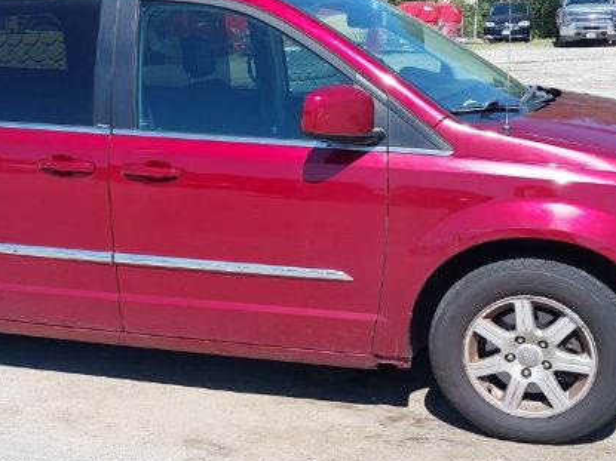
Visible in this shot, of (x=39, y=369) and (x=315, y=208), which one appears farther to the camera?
(x=39, y=369)

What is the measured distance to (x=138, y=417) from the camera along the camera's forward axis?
179 inches

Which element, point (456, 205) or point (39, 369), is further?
point (39, 369)

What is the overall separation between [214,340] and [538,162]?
1.56 m

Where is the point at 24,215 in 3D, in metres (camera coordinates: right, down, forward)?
(-1.28, -0.07, 4.61)

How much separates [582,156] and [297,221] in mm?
1128

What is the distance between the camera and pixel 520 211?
397 cm

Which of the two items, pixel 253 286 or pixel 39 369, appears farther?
pixel 39 369

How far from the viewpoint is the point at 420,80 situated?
4.41 m

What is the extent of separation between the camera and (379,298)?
422 centimetres

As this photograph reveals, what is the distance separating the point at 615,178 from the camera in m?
3.93

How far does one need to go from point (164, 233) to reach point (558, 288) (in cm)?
163

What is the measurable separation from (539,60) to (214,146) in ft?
81.7

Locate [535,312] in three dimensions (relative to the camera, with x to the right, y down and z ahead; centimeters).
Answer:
(88, 32, 410)

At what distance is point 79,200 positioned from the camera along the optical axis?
4.50 metres

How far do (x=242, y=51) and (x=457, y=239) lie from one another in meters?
1.23

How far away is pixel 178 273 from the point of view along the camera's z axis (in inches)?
175

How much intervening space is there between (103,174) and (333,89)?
1.10 metres

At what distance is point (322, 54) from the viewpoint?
169 inches

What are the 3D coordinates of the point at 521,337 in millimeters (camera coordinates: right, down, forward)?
(833, 418, 4107)

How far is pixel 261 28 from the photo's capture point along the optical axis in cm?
440
